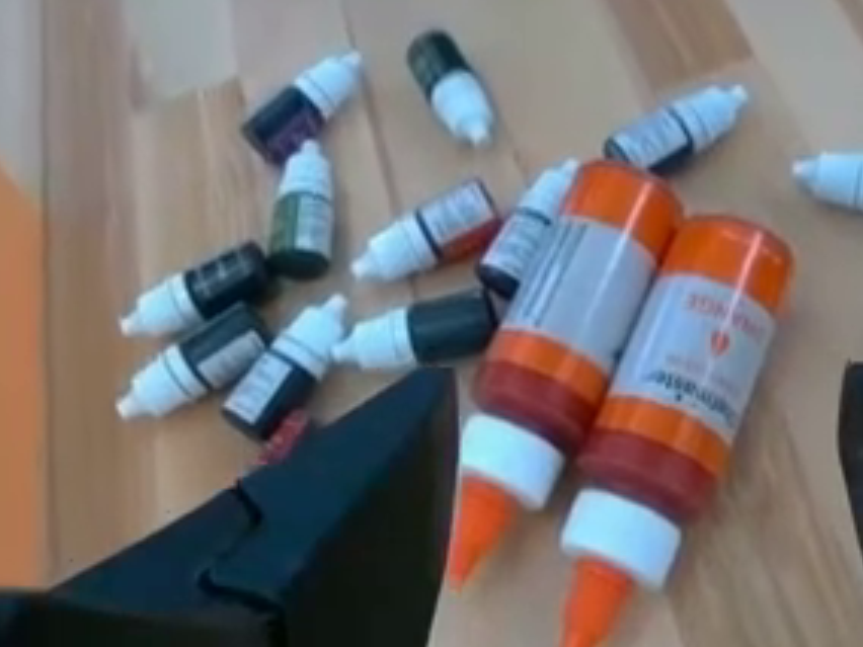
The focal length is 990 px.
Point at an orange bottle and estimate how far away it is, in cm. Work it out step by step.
Pixel: (697, 350)
Endpoints: (595, 419), (721, 472)
Size in pixels = √((721 − 595)² + (472 − 419)²) = 137 px
Real size ≈ 3.3 cm
Depth = focal length × real size / size in pixels = 990 × 3.3 / 137 = 23.8 cm
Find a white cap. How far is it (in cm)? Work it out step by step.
Pixel: (615, 533)
Endpoints: (570, 516), (672, 557)
Size in pixels = √((672 − 570)² + (557 − 516)²) = 110 px
Real size ≈ 2.6 cm
Depth = focal length × real size / size in pixels = 990 × 2.6 / 110 = 23.4 cm
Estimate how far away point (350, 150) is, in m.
0.344
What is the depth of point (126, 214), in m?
0.346
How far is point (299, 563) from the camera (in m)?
0.064
